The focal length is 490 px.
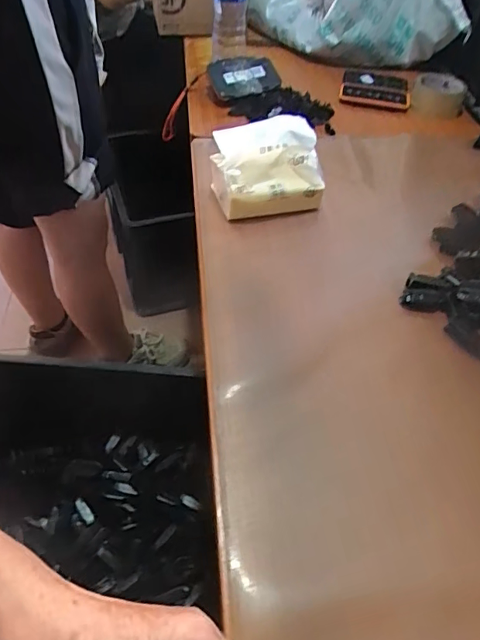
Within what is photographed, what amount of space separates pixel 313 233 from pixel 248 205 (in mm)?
94

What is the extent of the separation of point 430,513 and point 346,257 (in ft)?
1.04

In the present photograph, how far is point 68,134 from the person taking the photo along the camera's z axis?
68.8 centimetres

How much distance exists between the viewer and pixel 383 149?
0.81 metres

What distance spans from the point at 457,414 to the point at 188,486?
1.939ft

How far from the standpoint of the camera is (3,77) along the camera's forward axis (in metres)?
0.60

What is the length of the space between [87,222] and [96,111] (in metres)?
0.23

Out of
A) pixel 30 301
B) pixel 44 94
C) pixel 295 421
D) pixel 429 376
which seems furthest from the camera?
pixel 30 301

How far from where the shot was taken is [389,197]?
2.299 feet

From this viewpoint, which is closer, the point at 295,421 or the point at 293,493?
the point at 293,493

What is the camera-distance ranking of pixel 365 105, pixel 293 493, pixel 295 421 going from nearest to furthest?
pixel 293 493
pixel 295 421
pixel 365 105

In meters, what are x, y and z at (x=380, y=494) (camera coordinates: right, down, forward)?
(0.121, 0.151, 0.421)

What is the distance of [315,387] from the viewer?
1.579ft

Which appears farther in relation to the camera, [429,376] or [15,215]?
[15,215]

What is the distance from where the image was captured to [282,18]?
1181 mm

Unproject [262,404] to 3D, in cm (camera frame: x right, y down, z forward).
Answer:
(2.1, 8.1, 47.1)

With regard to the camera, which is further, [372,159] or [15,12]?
[372,159]

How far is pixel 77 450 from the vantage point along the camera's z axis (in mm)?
981

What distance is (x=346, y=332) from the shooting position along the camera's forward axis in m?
0.53

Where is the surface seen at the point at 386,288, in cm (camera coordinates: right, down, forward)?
(17.5, -3.7, 58.2)

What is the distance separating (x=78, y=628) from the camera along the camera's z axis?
216 millimetres

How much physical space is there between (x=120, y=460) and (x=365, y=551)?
2.171 ft

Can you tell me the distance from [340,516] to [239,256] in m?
0.34
